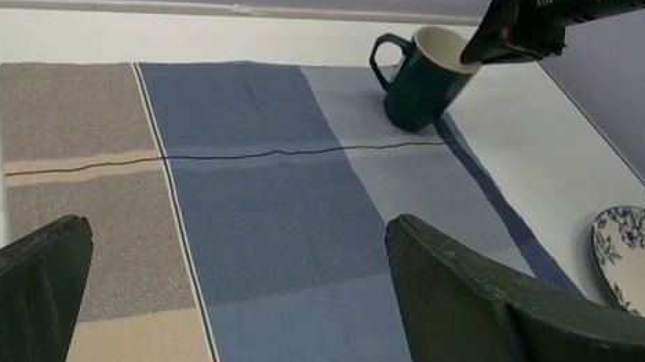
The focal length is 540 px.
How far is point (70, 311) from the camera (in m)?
0.14
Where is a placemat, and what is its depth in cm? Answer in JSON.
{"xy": [239, 187], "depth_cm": 54.1}
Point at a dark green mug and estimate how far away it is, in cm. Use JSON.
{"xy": [432, 75], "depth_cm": 59.4}
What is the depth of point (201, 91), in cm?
61.5
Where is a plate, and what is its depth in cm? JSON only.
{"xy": [644, 249], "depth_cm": 64.2}
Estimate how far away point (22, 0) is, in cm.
64.7
